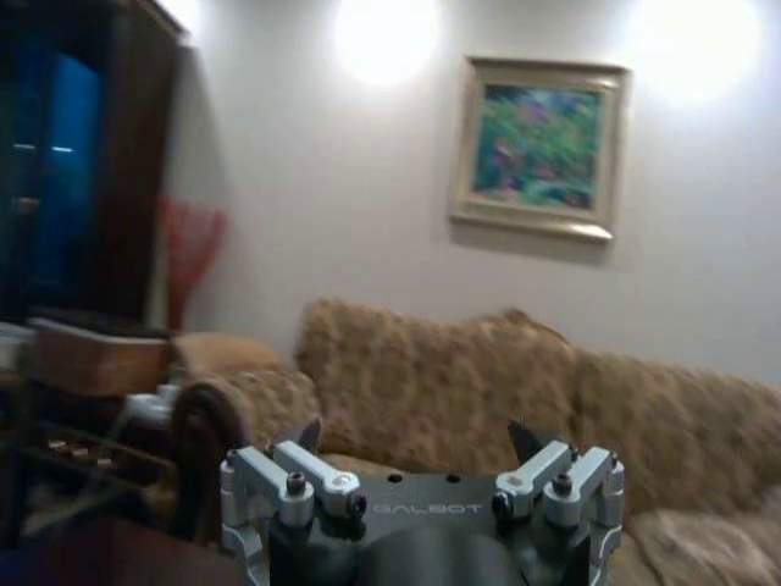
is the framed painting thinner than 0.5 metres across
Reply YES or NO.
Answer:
NO
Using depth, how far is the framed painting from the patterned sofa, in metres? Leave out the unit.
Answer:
0.96
